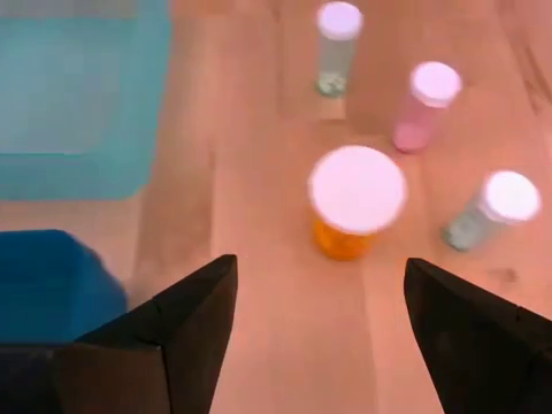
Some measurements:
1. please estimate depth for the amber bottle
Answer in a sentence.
It's about 177 mm away.
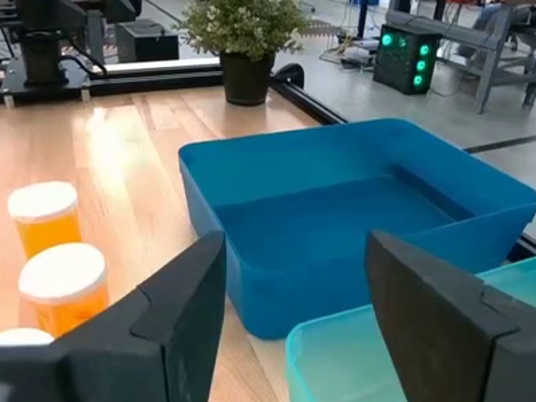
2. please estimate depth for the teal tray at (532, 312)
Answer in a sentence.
It's about 66 mm away.
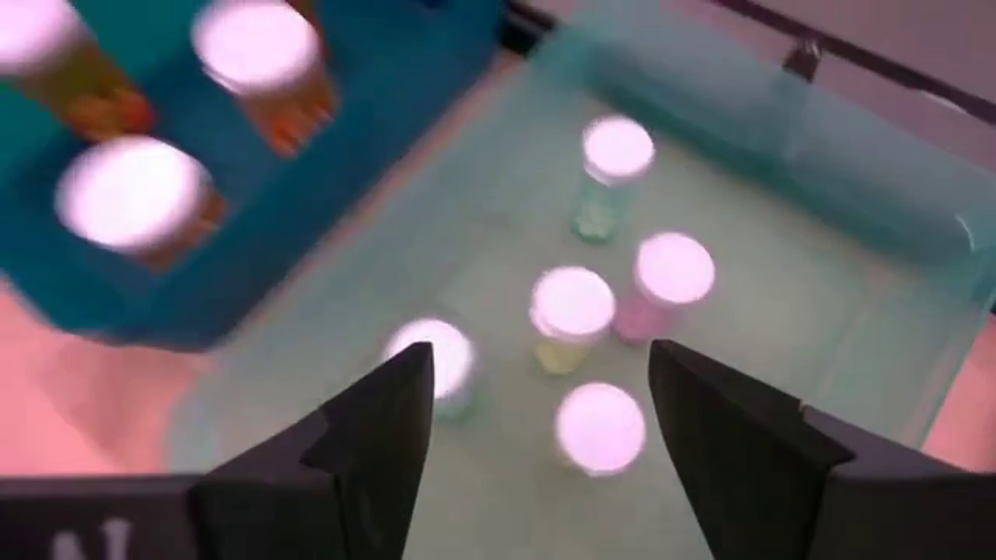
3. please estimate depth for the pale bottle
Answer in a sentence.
It's about 162 mm away.
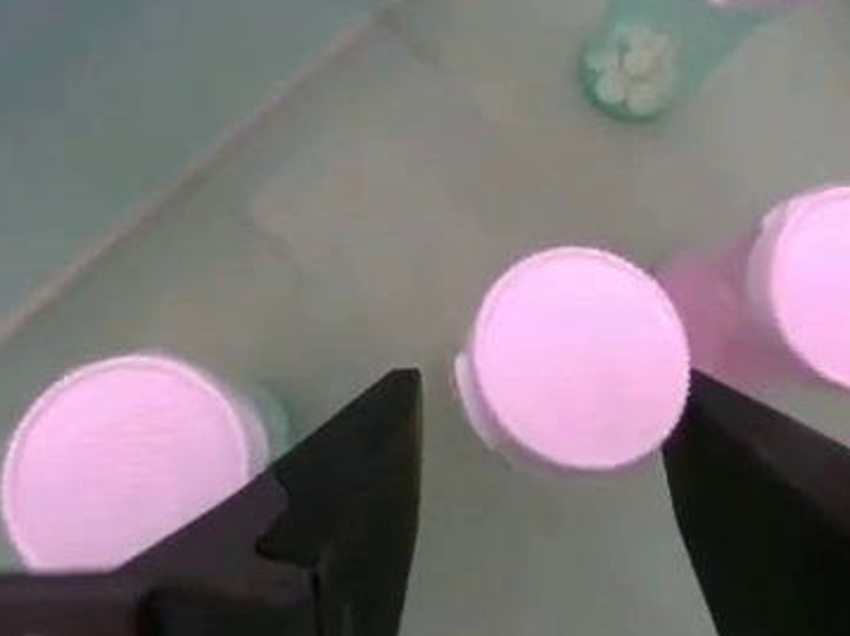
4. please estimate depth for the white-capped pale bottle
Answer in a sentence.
It's about 84 mm away.
